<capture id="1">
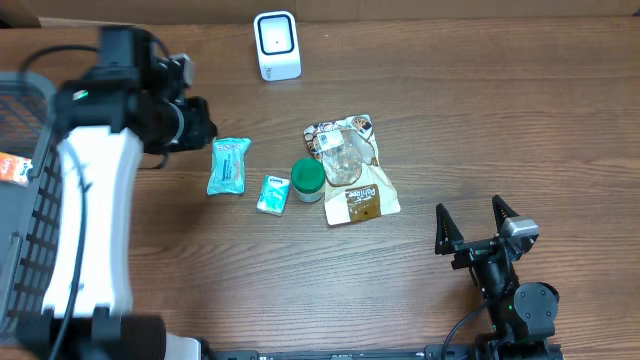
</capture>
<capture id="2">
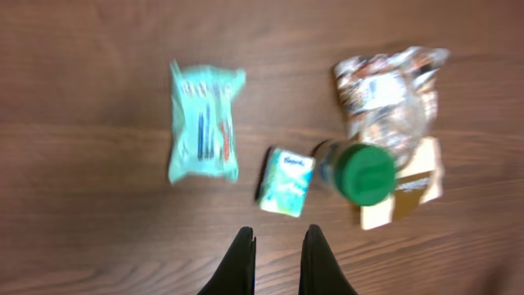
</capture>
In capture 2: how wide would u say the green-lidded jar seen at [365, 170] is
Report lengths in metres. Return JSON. {"value_m": 0.087}
